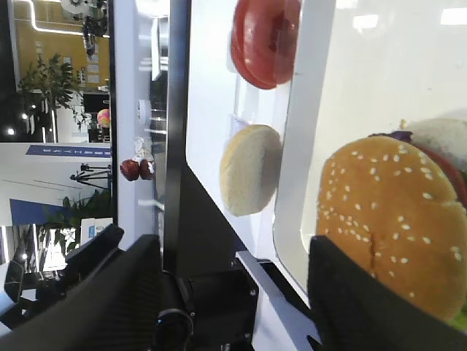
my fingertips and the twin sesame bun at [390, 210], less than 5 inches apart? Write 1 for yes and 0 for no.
1
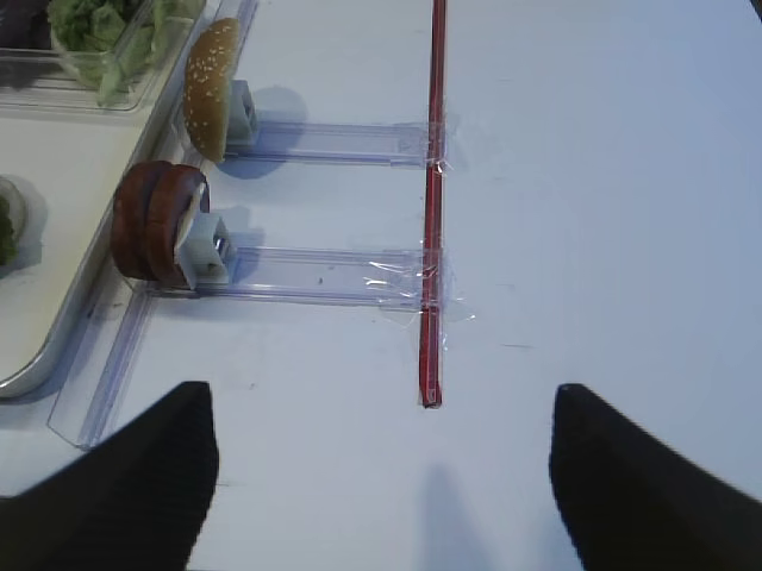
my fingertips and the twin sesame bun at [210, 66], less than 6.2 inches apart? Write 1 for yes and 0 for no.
0
